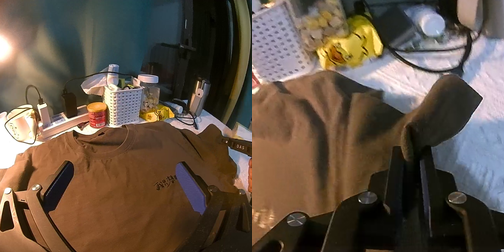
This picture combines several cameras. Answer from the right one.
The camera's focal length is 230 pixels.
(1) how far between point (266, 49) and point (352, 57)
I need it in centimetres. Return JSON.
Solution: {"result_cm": 12.9}
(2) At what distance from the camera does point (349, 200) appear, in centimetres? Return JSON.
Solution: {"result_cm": 8.3}
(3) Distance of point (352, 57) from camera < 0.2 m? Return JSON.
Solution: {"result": false}
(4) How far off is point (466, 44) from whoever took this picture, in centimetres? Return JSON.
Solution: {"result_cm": 25.2}
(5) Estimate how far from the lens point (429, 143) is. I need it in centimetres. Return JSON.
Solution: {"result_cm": 12.7}
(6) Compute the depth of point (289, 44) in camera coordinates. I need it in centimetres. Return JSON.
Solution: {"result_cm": 29.1}
